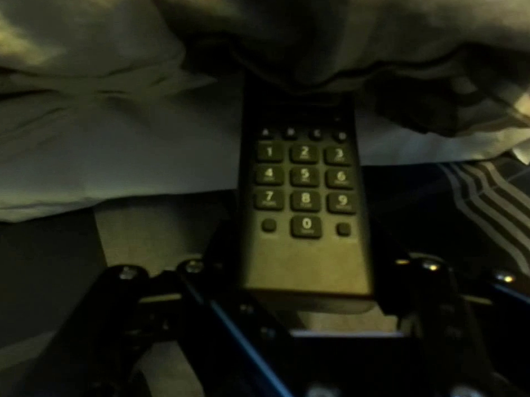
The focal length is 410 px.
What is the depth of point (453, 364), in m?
0.076
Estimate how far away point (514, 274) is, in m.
0.119
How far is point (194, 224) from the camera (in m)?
0.232
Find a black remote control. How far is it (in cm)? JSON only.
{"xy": [303, 228], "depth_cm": 13.2}
